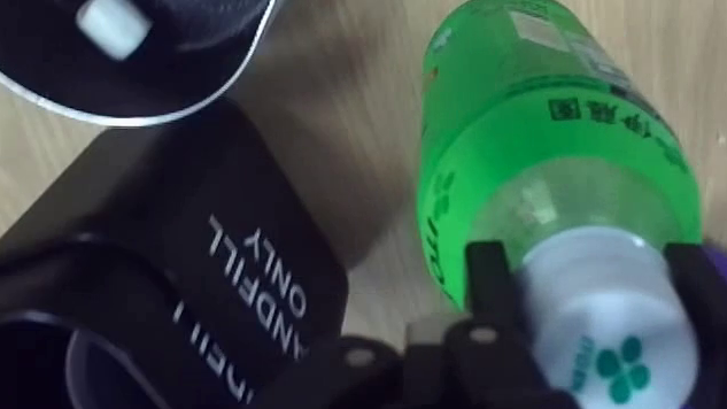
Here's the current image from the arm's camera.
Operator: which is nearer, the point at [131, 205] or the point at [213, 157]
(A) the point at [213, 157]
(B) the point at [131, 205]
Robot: B
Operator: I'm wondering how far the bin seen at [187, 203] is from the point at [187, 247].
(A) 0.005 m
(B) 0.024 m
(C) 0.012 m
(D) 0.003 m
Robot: B
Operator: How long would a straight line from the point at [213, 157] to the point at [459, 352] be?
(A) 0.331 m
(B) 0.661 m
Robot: A
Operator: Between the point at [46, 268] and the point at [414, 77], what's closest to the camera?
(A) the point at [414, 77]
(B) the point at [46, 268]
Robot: B
